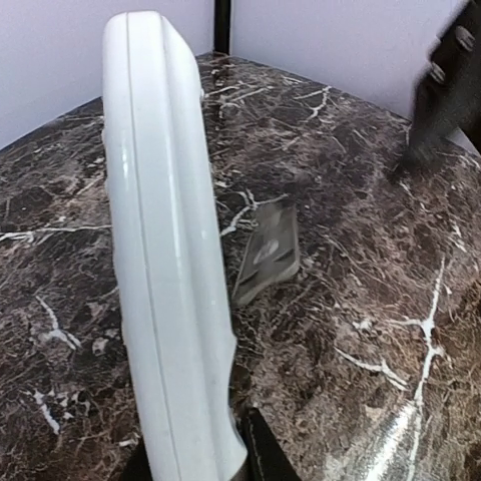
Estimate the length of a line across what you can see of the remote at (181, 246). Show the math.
Physical span ≈ 2.0 cm
Edges: (113, 255), (220, 241)
Span in the image = √((220 - 113)² + (255 - 241)²) = 108 px
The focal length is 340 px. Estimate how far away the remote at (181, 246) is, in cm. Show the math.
Depth = focal length · physical span / span in the image = 340 · 2.0 / 108 = 6.3 cm
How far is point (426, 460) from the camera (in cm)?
18.6
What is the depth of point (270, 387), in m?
0.238
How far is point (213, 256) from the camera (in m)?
0.066
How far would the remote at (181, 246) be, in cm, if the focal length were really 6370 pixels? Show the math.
Depth = focal length · physical span / span in the image = 6370 · 2.0 / 108 = 118.0 cm
